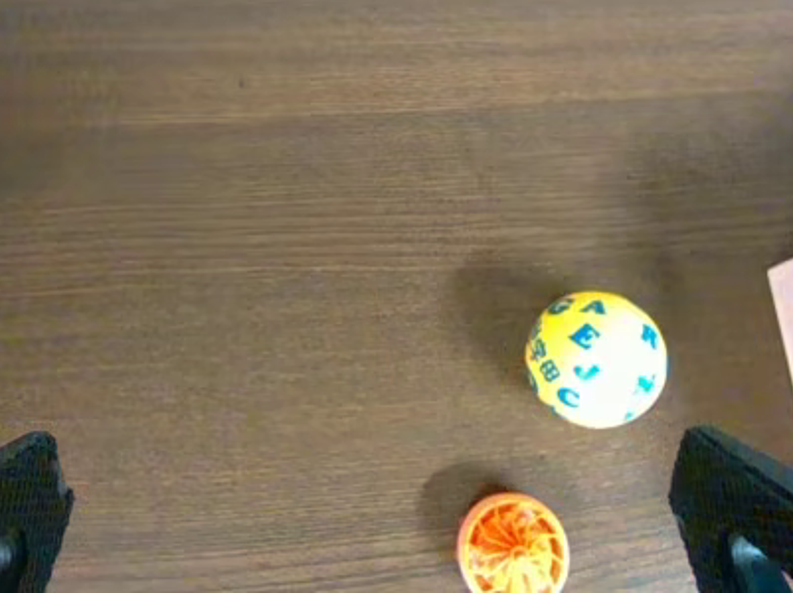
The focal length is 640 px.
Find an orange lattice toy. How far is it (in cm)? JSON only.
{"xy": [513, 540], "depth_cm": 30.0}
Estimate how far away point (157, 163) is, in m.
0.40
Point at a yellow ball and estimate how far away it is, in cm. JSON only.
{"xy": [596, 354], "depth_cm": 29.4}
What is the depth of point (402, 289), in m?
0.37
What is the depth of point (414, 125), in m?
0.40
